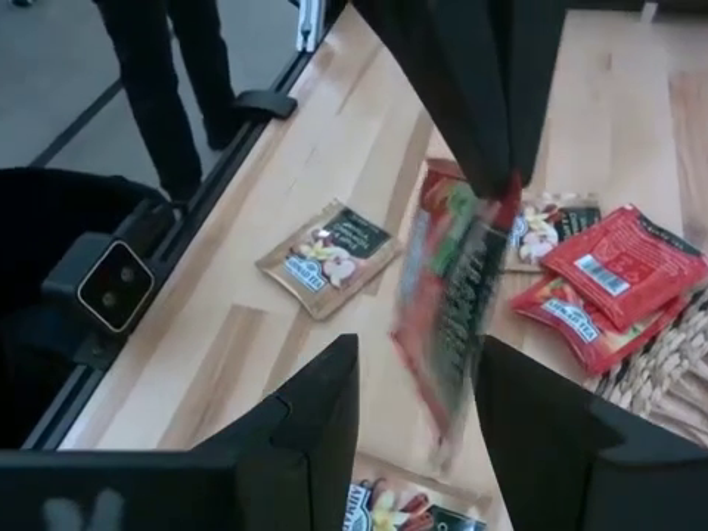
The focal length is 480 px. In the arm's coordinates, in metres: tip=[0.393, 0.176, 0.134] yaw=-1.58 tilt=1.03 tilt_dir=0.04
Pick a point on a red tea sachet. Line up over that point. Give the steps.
Red tea sachet: at (450, 301)
Going straight down, the gripper lands at: (415, 497)
Error right in the image ≈ 0.009 m
Error up in the image ≈ 0.008 m
Image right, in the arm's axes = (cos(yaw), sin(yaw)) = (cos(-1.58), sin(-1.58)) = (-0.009, -1.000)
Image up, in the arm's axes = (-sin(yaw), cos(yaw)) = (1.000, -0.009)
Move = error right × image right + error up × image up = 0.009 × (-0.009, -1.000) + 0.008 × (1.000, -0.009) = (0.008, -0.009) m
Goal = tip + move = (0.393, 0.176) + (0.008, -0.009) = (0.401, 0.167) m
Length of the move = √(0.008² + (-0.009)²) = 0.012 m
Lined up already (within 0.02 m)? 0.012 < 0.02, so yes
